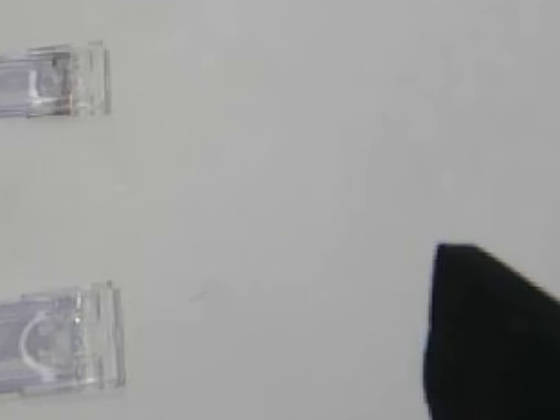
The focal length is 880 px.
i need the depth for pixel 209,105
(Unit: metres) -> 0.398 m
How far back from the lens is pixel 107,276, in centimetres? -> 34.8 cm
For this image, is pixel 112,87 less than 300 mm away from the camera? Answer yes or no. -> no
